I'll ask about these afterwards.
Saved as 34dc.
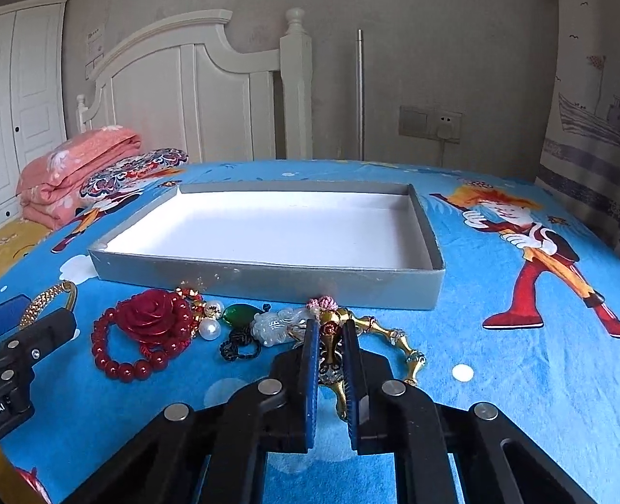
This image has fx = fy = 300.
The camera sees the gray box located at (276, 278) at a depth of 19 cm.
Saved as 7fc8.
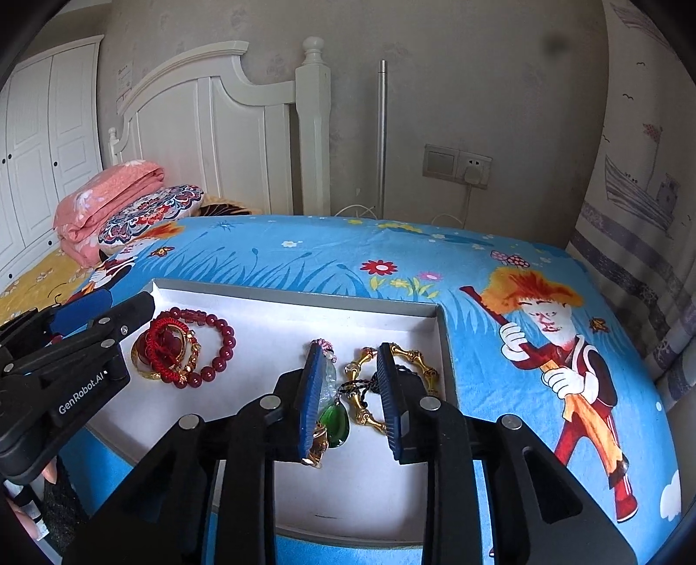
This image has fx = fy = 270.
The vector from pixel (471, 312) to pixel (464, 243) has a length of 15 cm.
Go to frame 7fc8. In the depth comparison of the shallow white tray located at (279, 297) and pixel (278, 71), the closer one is the shallow white tray located at (279, 297).
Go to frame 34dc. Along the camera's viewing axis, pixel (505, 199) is 38 cm out.
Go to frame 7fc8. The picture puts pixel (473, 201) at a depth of 63 cm.
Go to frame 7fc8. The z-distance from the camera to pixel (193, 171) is 86 cm.
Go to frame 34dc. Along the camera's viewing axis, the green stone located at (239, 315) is 18 cm out.
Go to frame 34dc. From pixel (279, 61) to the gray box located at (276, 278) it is 81 cm.
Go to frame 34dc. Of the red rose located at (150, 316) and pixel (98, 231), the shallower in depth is the red rose located at (150, 316).
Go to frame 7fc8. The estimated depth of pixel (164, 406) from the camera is 15 cm.
